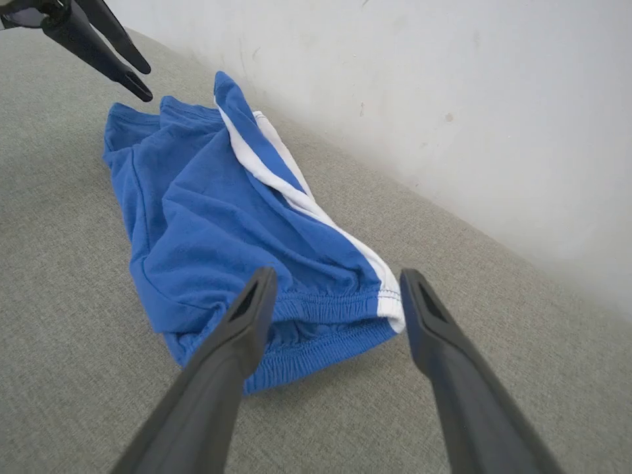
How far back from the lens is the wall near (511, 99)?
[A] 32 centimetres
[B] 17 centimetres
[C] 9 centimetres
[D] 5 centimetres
[A]
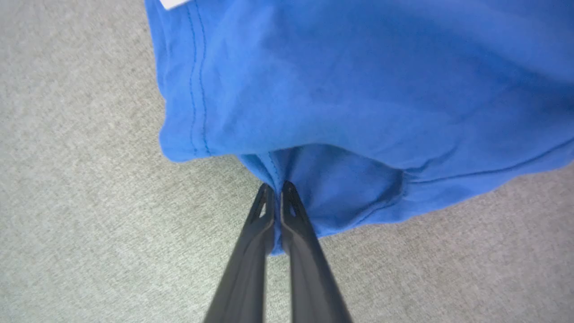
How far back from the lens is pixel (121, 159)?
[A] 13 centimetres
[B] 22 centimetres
[A]
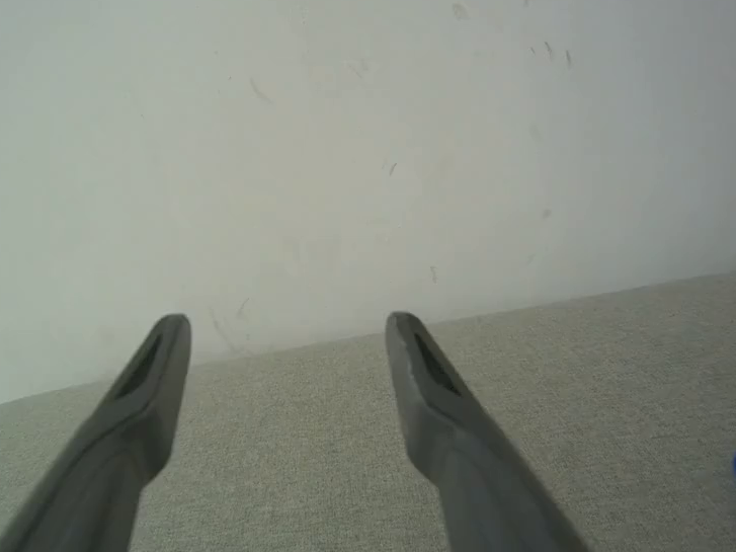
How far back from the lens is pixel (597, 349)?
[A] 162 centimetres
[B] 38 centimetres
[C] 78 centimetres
[B]
